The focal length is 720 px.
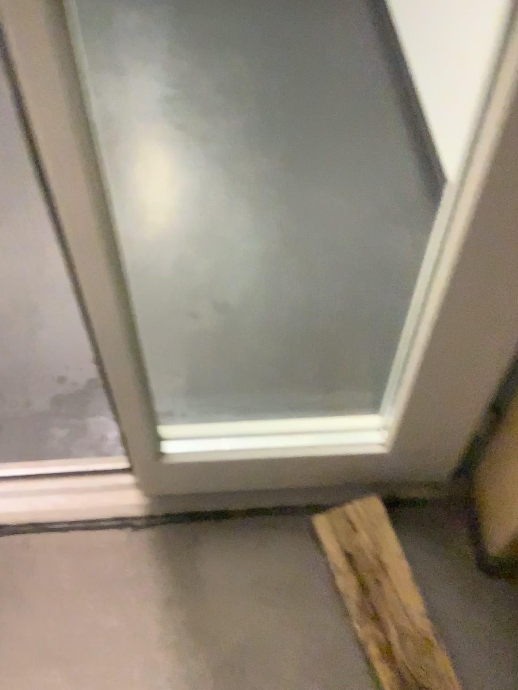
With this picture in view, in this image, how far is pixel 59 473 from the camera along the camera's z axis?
128 cm

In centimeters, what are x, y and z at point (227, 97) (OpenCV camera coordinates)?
(-8, -66, 191)

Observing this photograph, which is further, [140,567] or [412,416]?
[140,567]

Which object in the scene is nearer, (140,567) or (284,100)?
(140,567)

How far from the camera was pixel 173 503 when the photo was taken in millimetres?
1234

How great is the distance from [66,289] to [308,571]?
791 mm

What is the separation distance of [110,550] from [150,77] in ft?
4.21

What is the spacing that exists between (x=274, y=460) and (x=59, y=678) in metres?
0.46

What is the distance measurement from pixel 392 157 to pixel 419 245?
301 mm

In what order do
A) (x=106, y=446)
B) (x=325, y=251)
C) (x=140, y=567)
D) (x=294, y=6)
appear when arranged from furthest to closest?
(x=294, y=6)
(x=325, y=251)
(x=106, y=446)
(x=140, y=567)

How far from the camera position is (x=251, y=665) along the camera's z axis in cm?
110

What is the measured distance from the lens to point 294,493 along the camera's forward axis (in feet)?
4.02

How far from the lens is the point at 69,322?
153 centimetres

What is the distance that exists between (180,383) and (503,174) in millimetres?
806

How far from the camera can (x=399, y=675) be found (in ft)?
3.52

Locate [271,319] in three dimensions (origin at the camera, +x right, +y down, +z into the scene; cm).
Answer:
(3, -5, 149)

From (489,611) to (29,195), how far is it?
4.45 feet

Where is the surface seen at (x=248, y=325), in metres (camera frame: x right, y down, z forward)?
(-0.02, -0.04, 1.48)

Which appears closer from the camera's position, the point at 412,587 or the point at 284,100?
the point at 412,587

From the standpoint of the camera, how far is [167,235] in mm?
1647

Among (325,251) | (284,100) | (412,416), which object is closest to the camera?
(412,416)

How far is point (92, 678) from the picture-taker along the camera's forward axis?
3.58 feet

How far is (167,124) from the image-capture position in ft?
6.07
